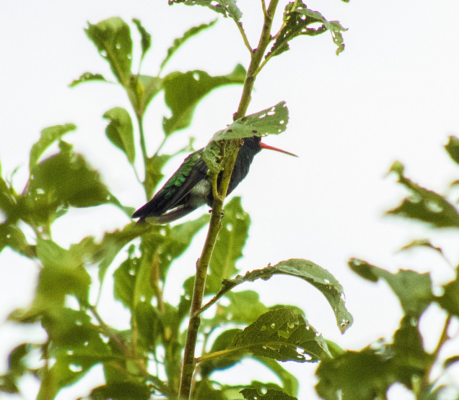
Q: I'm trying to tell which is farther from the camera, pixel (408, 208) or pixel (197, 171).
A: pixel (197, 171)
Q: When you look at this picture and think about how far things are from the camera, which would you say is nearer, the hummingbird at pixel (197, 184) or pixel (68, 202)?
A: pixel (68, 202)
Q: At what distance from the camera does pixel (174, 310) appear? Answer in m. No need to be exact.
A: 0.29 m
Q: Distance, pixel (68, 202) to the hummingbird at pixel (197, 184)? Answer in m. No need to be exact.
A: 0.22 m
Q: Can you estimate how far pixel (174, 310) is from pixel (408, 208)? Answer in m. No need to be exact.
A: 0.13 m
